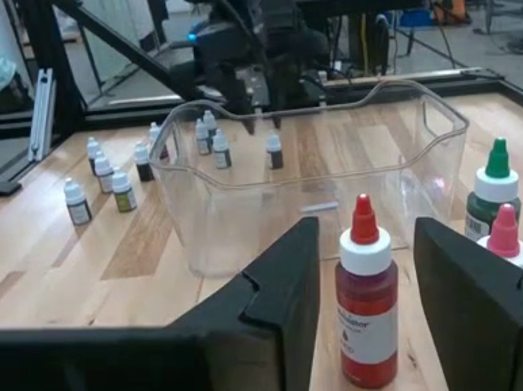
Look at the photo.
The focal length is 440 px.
(1) From the wrist camera's view, if the gripper slides left, is it moving toward or away from the green bottle located at (496, 180)?
Solution: away from
(2) If you read the image row by row starting at the top edge, which of the red bottle located at (367, 271) or the green bottle located at (496, 180) comes up first?
Solution: the green bottle
(3) If a plate must go to the right of both the green bottle located at (496, 180) and the red bottle located at (367, 271) in the image, which one must it go beside, the red bottle located at (367, 271) or the green bottle located at (496, 180)?
Solution: the green bottle
(4) Using the usual image convention with the origin at the top-left corner, which has a smaller row index: the green bottle located at (496, 180) or the red bottle located at (367, 271)?
Solution: the green bottle
